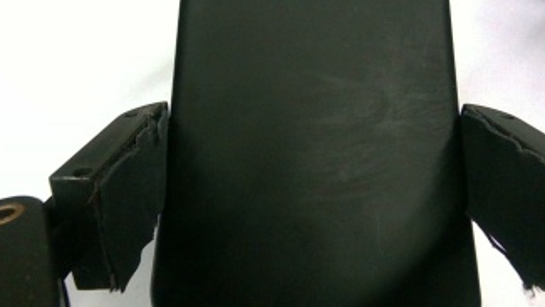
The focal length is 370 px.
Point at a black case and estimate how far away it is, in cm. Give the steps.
Position in the image: (316, 225)
Edge pixels: (172, 112), (457, 110)
Apparent span = sqrt((457 - 172)^2 + (112 - 110)^2) = 285 px
Real span ≈ 7.6 cm
Depth = focal length * real span / apparent span = 370 * 7.6 / 285 = 9.9 cm
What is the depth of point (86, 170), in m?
0.066
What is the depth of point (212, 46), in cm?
10.2
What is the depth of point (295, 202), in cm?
9.2
